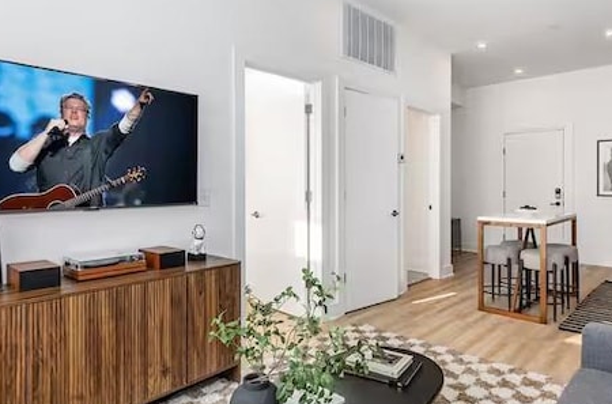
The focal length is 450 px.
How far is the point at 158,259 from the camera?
2.55m

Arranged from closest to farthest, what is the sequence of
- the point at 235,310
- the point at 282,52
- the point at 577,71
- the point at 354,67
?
1. the point at 235,310
2. the point at 282,52
3. the point at 354,67
4. the point at 577,71

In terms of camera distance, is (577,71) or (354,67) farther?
(577,71)

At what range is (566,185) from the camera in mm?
6578

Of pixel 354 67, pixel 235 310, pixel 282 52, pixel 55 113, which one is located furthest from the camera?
pixel 354 67

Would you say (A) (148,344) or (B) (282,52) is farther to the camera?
(B) (282,52)

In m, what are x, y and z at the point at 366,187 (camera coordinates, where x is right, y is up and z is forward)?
(0.60, 0.15, 4.41)

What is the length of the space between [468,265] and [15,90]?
582 cm

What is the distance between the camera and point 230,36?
3.17 m

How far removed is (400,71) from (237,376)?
11.5ft

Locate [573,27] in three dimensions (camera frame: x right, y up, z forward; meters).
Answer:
(2.89, 1.88, 4.68)

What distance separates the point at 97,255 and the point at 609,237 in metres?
6.61

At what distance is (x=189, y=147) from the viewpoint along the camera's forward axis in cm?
291

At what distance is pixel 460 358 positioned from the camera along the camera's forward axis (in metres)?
3.11

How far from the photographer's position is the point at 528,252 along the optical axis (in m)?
4.16

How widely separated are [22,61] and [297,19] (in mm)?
2086

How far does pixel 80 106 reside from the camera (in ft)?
7.93

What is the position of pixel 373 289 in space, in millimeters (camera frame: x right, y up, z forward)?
(677, -865, 4497)

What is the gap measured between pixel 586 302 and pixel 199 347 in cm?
393

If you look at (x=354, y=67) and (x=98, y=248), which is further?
(x=354, y=67)

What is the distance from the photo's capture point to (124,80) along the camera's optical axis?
103 inches

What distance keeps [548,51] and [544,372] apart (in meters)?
4.28

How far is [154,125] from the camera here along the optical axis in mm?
2732
